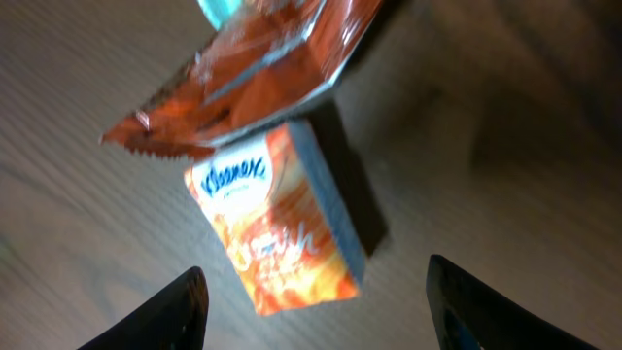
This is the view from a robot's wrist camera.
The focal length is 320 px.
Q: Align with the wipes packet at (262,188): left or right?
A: left
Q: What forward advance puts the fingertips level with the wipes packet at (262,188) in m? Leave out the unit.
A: 0.031
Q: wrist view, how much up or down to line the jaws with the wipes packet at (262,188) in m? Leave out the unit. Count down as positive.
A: -0.018
